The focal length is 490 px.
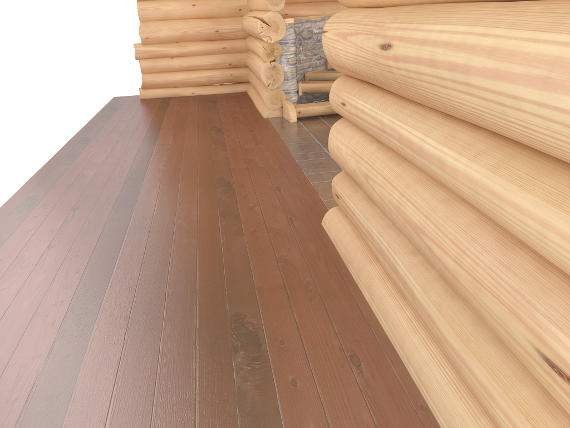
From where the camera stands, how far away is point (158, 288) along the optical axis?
3.22m

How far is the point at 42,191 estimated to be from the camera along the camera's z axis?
17.1 ft

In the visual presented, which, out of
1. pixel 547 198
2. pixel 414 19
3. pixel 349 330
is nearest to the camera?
pixel 547 198

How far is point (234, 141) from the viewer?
6.78 metres

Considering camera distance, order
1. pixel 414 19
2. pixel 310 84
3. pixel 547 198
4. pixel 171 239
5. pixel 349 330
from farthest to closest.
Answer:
pixel 310 84 > pixel 171 239 > pixel 349 330 > pixel 414 19 > pixel 547 198

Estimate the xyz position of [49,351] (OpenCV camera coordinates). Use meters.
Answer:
(-1.28, 0.74, 2.67)

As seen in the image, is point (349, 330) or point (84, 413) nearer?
point (84, 413)

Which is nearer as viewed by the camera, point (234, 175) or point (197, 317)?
point (197, 317)

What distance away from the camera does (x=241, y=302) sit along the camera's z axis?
9.91 ft

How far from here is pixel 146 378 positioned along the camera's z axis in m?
2.43

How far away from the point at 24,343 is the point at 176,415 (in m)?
1.12

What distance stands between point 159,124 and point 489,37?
714cm

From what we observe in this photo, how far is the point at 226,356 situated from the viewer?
101 inches

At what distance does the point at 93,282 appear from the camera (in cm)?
335

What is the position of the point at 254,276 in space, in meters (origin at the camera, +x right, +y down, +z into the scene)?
(-0.21, 0.42, 3.31)

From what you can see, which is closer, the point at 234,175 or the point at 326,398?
the point at 326,398

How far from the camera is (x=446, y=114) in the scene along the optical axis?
217 centimetres

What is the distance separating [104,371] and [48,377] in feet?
0.90

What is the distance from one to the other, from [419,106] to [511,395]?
1339mm

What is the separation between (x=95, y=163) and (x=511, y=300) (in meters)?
5.59

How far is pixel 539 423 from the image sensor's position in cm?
156

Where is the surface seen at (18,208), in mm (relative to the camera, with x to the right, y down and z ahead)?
(-2569, -51, 4761)

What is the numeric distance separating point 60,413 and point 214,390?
70 cm
